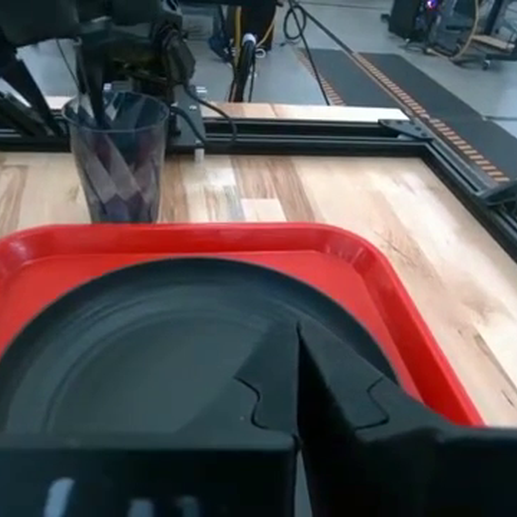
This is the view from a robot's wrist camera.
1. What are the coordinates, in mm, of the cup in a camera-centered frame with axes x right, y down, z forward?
[-100, -98, 374]
